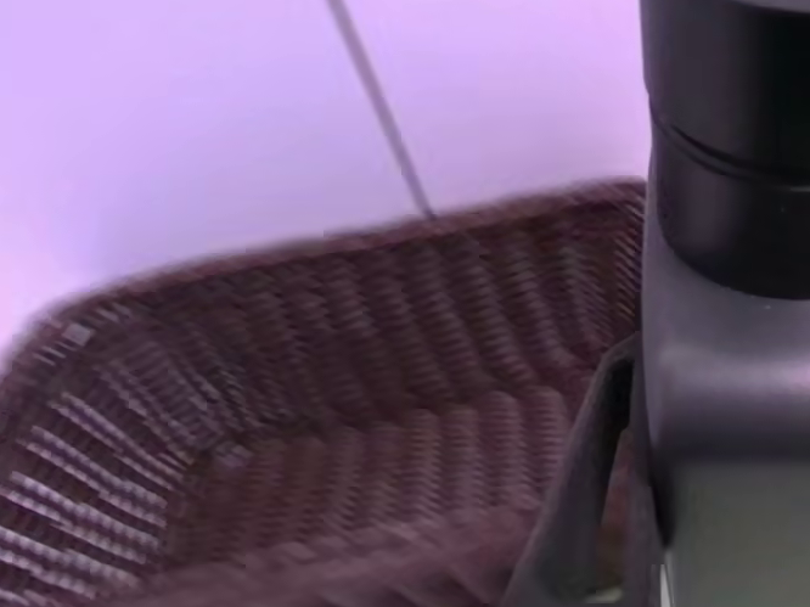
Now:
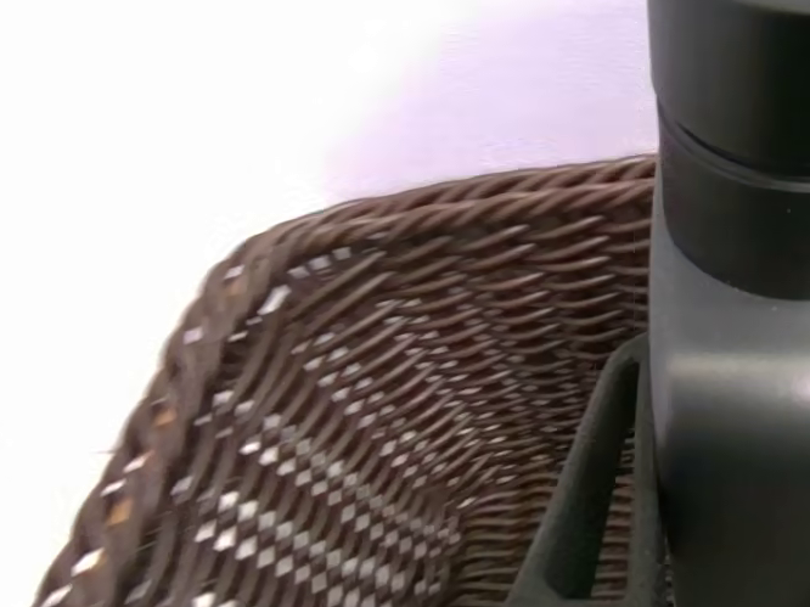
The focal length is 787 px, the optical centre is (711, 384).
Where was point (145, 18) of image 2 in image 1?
[12, 197]
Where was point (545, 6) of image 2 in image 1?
[227, 180]
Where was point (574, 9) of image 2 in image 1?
[242, 180]
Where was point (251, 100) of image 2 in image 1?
[73, 236]
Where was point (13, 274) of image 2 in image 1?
out of view
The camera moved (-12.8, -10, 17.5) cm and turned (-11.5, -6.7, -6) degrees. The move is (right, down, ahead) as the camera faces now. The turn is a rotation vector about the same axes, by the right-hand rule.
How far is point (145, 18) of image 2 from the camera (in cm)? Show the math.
In image 1: (12, 197)
Lens distortion: too large to triangulate
Depth by eye ~ 17.8 cm
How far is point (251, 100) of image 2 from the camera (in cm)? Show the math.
In image 1: (73, 236)
Lens distortion: too large to triangulate
Depth by eye ~ 19.5 cm
